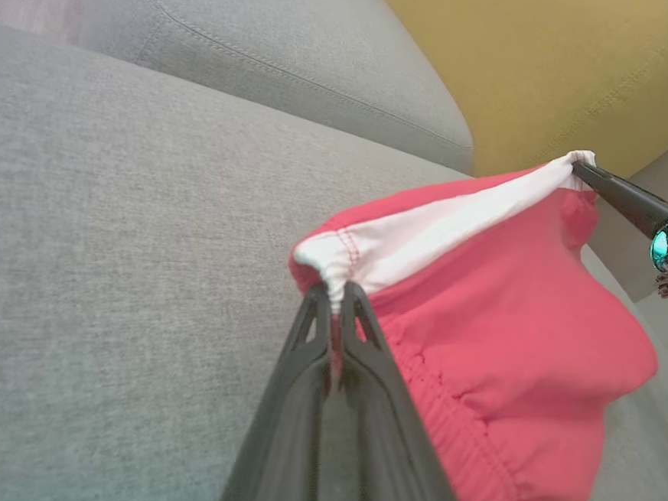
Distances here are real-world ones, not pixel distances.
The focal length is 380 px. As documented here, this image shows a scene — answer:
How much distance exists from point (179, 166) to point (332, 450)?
14.0 cm

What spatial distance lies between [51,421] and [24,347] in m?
0.022

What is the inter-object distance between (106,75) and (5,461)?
0.597 ft

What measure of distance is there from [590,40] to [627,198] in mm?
456

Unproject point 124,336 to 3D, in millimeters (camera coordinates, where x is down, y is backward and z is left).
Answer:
(27, -116, 66)

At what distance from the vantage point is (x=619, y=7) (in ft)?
1.819

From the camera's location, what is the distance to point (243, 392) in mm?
124

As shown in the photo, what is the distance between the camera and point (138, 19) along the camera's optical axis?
0.365m

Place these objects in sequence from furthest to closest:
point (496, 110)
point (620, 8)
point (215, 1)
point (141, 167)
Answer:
point (496, 110) > point (620, 8) > point (215, 1) > point (141, 167)

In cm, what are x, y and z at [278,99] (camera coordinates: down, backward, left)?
(-17.3, -43.2, 6.2)

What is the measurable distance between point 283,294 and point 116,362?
0.068 metres

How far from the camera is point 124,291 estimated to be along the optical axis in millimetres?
125

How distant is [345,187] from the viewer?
0.796 feet

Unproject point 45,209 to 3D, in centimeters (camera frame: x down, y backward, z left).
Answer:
(-1.4, -12.8, 10.0)

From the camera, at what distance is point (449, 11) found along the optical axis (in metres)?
0.801

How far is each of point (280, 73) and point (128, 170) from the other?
12.09 inches

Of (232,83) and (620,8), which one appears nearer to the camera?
(232,83)

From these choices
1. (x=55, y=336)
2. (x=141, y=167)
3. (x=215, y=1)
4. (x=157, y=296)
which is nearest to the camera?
(x=55, y=336)

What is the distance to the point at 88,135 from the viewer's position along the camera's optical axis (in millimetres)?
160

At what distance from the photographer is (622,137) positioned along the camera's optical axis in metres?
0.614

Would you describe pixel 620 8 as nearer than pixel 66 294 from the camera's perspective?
No

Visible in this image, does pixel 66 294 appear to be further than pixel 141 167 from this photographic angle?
No

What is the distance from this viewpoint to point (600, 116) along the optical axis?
58.5cm
